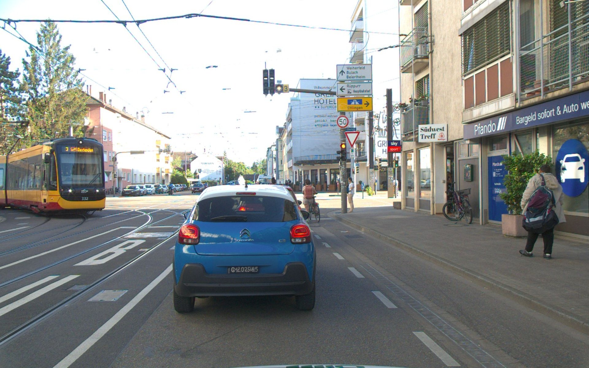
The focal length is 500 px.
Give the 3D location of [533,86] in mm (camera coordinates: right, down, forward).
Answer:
(5391, -2061, 11377)

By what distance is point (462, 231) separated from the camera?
13.1 meters

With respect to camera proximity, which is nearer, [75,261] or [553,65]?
[75,261]

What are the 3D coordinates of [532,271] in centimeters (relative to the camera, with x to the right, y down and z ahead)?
(360, 134, 765)

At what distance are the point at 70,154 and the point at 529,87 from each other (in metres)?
19.0

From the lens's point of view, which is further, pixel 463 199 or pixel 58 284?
pixel 463 199

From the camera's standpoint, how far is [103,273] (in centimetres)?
855

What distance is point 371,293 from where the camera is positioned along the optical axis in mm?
7027

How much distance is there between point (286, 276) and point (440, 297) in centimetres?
242

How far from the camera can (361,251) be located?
37.5ft

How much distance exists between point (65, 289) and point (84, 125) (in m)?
57.3

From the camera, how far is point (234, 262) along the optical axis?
5505 mm

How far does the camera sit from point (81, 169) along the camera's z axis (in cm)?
2313

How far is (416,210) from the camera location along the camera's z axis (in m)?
21.4

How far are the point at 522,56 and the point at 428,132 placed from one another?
21.0 feet

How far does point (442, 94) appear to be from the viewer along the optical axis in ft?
59.3

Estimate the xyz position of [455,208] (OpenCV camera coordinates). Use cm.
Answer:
(520, 86, 1646)

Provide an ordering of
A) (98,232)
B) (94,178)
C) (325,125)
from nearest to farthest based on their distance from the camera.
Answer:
(98,232), (94,178), (325,125)

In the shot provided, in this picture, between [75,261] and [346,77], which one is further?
[346,77]

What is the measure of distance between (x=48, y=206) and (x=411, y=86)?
17110mm

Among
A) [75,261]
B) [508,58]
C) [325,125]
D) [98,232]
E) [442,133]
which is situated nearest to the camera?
[75,261]

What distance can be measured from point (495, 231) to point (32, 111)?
54.8 m

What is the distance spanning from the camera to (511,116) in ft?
40.2
